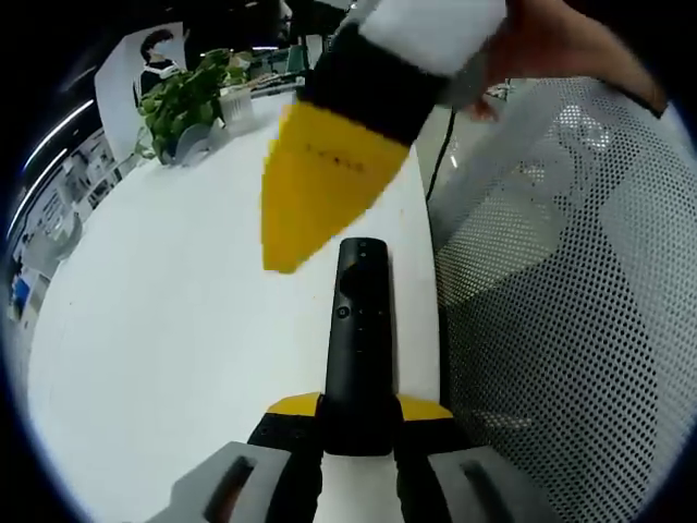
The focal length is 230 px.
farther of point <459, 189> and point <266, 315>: Point <459, 189>
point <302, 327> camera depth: 6.2 inches
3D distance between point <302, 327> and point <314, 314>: 0.5 inches
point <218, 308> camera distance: 6.4 inches
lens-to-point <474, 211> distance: 7.1 inches
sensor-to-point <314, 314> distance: 6.4 inches
